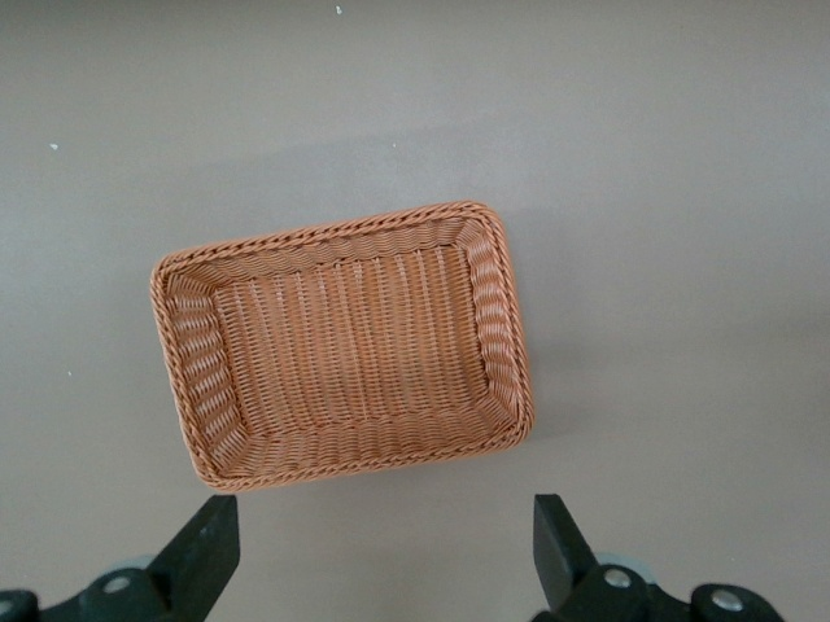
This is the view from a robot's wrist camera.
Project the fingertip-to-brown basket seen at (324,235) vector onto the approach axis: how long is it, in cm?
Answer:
31.9 cm
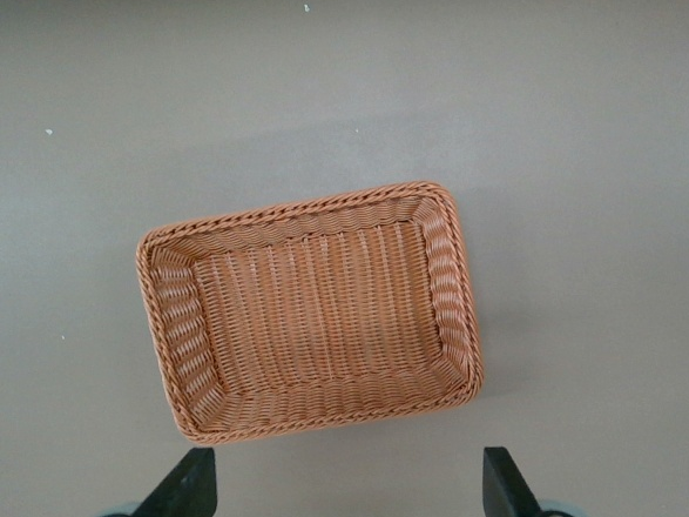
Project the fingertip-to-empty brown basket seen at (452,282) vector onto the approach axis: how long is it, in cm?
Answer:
33.0 cm
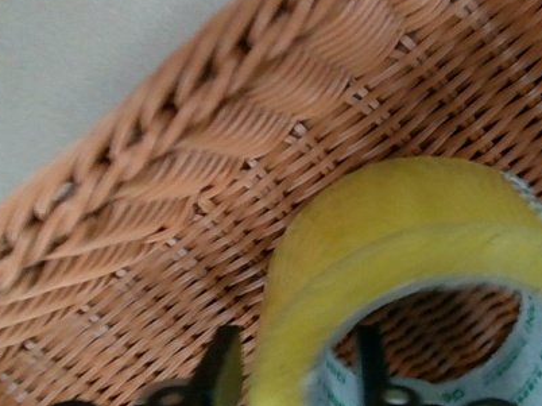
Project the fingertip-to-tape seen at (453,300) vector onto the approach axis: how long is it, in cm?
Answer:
3.3 cm
